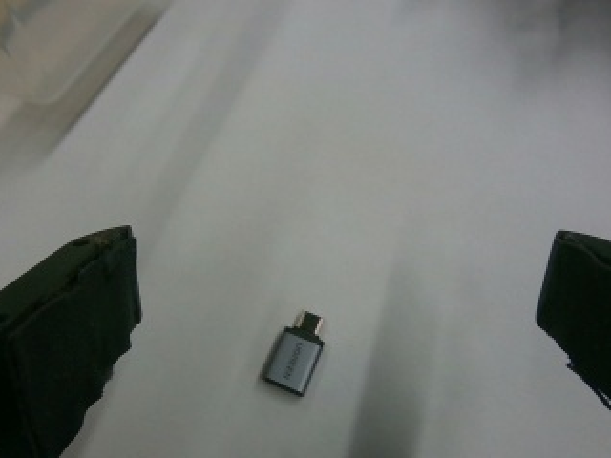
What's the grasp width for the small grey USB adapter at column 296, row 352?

Around 1.5 centimeters, I'd say.

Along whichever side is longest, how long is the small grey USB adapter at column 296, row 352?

Maybe 2.7 centimeters.

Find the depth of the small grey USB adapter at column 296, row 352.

I'd estimate 13.5 centimeters.

